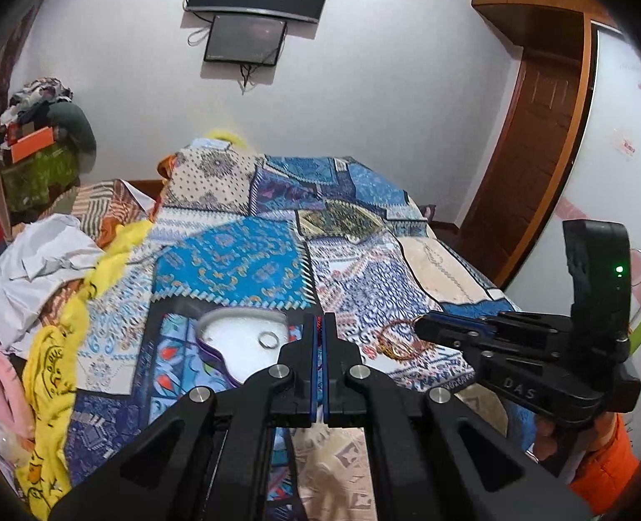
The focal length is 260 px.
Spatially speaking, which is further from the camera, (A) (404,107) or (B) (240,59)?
(A) (404,107)

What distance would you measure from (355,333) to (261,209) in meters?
0.467

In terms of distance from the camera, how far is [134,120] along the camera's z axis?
39.90 inches

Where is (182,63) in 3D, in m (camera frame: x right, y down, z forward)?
(-0.747, -1.057, 0.916)

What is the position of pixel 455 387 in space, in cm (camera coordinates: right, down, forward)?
(13.1, 12.4, 20.2)

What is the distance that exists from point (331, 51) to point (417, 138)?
2.827 ft

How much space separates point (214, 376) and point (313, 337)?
0.565ft

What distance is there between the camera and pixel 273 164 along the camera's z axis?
74.8 centimetres

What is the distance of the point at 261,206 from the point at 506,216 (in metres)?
1.849

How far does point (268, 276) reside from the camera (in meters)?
0.347

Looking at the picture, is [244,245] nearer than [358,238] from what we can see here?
Yes

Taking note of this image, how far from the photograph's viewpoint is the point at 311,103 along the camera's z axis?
1288mm

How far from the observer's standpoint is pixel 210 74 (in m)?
1.017

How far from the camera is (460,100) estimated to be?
1.431 metres

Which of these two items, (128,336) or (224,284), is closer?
(128,336)

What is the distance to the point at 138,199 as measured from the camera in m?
0.762

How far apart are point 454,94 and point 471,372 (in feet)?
6.430

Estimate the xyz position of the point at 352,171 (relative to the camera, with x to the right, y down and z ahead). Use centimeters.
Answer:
(11.5, -31.7, 87.3)

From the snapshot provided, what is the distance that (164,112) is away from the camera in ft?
3.477

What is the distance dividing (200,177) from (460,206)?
7.441 feet

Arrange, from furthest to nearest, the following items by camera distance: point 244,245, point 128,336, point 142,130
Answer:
point 142,130 > point 244,245 > point 128,336

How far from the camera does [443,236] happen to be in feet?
6.994

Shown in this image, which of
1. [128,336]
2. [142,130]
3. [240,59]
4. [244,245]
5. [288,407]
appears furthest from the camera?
[142,130]
